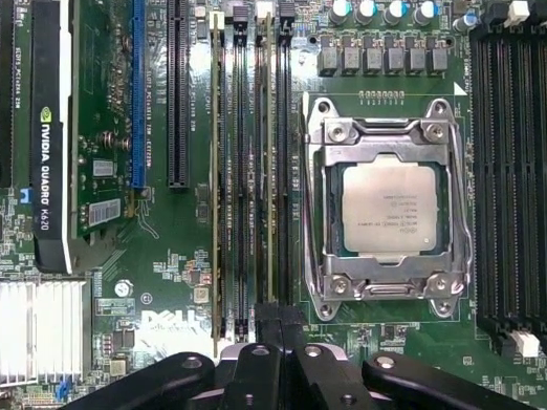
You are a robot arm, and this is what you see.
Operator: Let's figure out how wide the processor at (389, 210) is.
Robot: 4.4 cm
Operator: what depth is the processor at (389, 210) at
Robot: 18.7 cm
